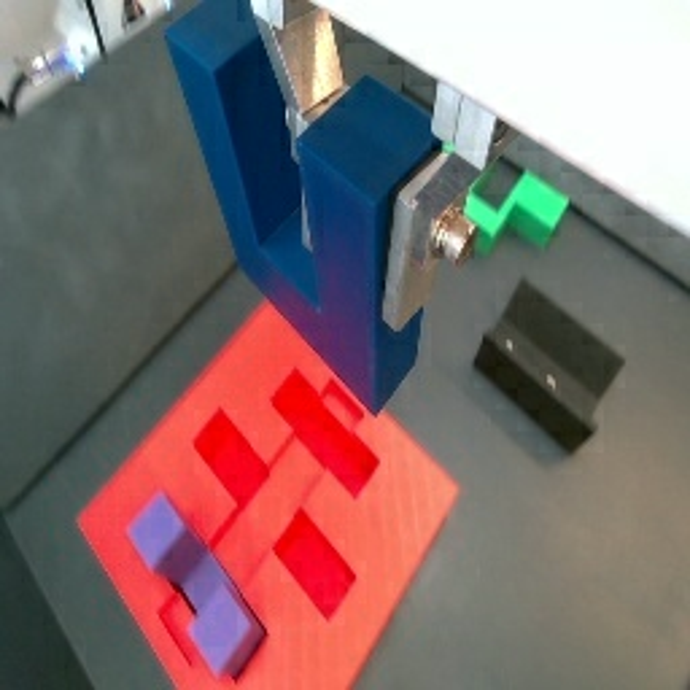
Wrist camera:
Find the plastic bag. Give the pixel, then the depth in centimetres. I can't see the plastic bag here.
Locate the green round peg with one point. I don't see any green round peg in this image.
what is distance of the board seen at (284,473) to the camera
Measure in centimetres. ~37.5 cm
the depth at the surface at (33,141)? Measure in centimetres. ~39.0 cm
depth from camera for the surface at (499,659)
Measure in centimetres. ~35.6 cm
